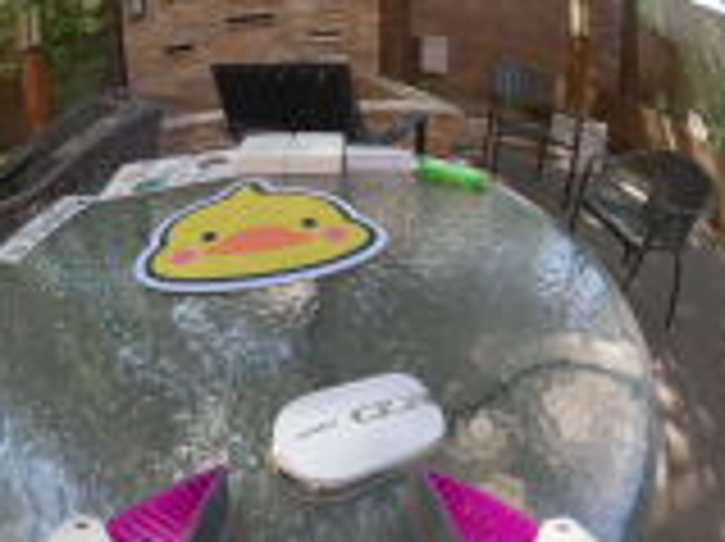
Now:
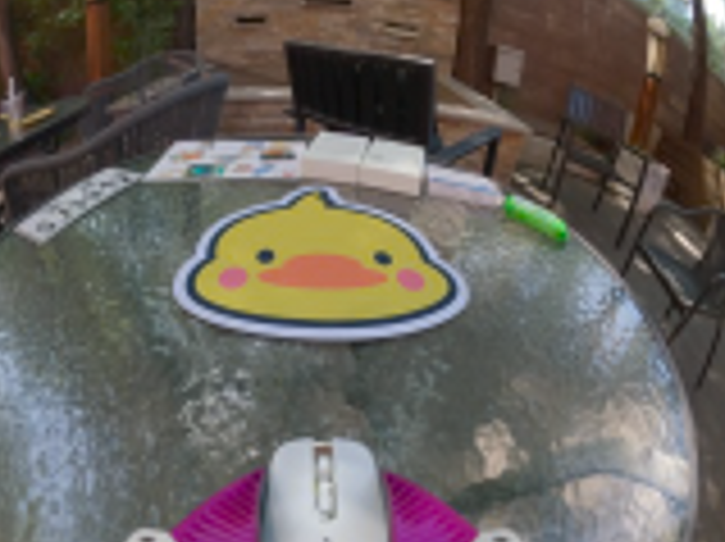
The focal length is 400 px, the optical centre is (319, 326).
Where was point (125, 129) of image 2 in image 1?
[74, 164]
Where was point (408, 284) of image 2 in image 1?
[332, 238]
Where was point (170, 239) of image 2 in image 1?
[126, 242]
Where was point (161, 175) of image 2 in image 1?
[113, 194]
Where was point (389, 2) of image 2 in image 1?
[311, 11]
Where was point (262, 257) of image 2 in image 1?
[206, 238]
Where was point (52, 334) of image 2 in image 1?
[35, 326]
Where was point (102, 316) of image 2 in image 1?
[77, 304]
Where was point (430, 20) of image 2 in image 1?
[352, 22]
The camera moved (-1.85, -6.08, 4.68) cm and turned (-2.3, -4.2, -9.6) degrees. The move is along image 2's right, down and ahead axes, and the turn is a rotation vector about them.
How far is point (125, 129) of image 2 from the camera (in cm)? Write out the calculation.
Match in image 1: (74, 164)
Lens distortion: too large to triangulate
Estimated depth ≈ 62.8 cm
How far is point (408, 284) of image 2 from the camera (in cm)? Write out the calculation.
Match in image 1: (332, 238)
Lens distortion: small
Corrected for the turn = (332, 238) rotated by (2.3, 4.2, 9.6) degrees = (378, 226)
Disparity in y = 226 − 284 = -58 px
Pixels from centre = 226 − 326 = -100 px
Depth = (focal length × move down − pixels from centre × move ahead) / disparity = (400 × (-6.08) − (-100) × 4.68) / (-58) = (-2432 − (-468)) / (-58) = -1964 / (-58) = 33.9 cm
